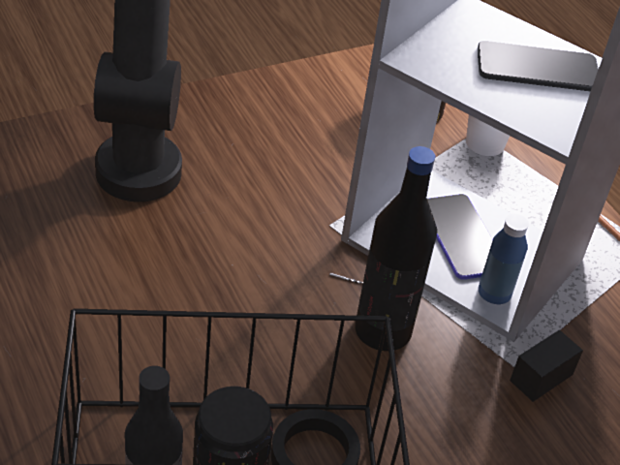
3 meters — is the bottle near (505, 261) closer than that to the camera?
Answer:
Yes
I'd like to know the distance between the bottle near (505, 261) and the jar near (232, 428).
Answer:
0.5 meters
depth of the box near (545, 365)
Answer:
1.4 meters
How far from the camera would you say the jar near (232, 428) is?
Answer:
1.2 meters
